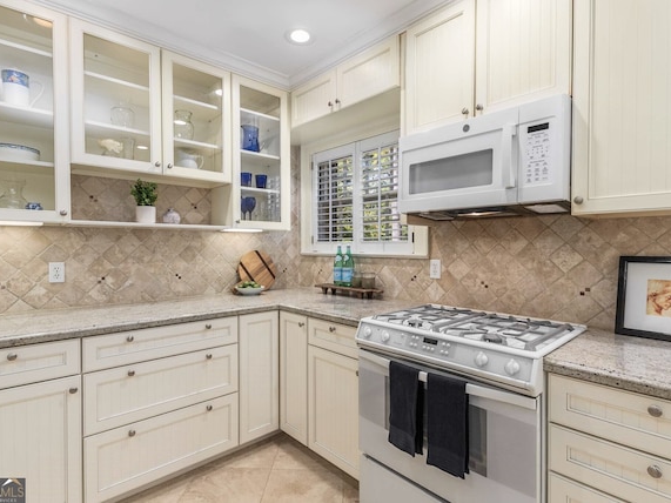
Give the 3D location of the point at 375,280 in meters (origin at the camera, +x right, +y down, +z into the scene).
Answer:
(0.28, 0.20, 2.60)

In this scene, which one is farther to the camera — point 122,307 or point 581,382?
point 122,307

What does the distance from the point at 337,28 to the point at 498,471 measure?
2.31m

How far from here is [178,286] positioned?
2559 millimetres

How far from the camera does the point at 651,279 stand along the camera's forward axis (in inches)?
59.2

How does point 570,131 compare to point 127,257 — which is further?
point 127,257

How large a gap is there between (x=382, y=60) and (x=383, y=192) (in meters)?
0.84

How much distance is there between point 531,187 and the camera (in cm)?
149

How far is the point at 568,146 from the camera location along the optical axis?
4.78 feet

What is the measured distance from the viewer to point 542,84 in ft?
5.07

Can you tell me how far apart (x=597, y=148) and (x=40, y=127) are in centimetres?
255

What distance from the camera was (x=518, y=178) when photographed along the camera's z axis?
1.52m

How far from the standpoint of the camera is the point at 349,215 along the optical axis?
9.42 feet

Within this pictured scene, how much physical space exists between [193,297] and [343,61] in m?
1.90

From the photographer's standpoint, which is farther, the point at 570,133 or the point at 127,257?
the point at 127,257

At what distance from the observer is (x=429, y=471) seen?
1.46 m

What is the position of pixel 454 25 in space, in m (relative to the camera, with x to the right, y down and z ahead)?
(0.58, -1.12, 1.83)

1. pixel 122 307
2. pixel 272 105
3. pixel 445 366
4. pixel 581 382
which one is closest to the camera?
pixel 581 382

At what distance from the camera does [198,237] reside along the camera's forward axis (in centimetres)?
267

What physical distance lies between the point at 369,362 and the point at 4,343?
152 centimetres

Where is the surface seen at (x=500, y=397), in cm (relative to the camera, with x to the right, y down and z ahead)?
(55, 49, 125)

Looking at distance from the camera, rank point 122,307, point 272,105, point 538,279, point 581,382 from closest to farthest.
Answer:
point 581,382, point 538,279, point 122,307, point 272,105

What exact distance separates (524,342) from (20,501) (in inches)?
84.0
